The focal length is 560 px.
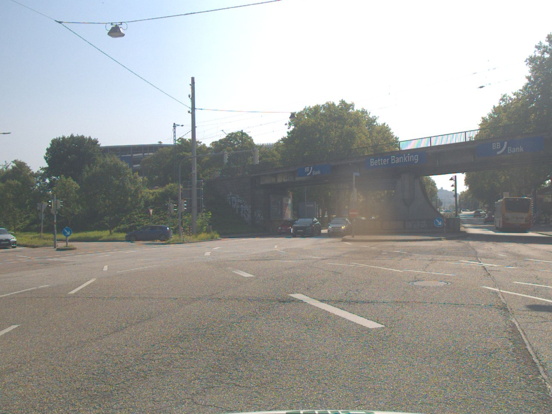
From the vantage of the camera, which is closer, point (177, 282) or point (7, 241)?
point (177, 282)

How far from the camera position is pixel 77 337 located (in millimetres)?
6997

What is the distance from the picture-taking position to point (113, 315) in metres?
8.38

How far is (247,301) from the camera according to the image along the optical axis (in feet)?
30.1

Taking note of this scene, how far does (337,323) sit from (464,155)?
37.9 meters

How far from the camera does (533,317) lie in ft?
24.0

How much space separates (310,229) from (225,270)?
33.5 meters

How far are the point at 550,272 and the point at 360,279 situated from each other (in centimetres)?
484

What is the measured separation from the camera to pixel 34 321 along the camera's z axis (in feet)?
27.0

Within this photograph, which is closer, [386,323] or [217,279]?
[386,323]

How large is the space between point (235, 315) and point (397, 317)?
227 cm

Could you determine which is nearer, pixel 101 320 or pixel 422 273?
pixel 101 320

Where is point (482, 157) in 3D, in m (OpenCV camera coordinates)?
(14.93, -3.41, 39.63)

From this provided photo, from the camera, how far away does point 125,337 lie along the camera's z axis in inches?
269

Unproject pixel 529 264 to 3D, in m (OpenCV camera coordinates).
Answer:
(7.13, 1.55, 15.36)

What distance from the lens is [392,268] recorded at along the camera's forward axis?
45.4 ft

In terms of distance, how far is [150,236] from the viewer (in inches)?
2017

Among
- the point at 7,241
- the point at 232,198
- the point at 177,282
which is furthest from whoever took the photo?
the point at 232,198

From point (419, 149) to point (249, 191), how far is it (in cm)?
2386

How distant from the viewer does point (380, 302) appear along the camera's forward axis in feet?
28.4

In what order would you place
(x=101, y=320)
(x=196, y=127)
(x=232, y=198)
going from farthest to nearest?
(x=232, y=198) → (x=196, y=127) → (x=101, y=320)

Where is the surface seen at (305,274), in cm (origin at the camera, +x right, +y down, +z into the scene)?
(67, 147, 1277)

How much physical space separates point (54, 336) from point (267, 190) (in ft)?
185
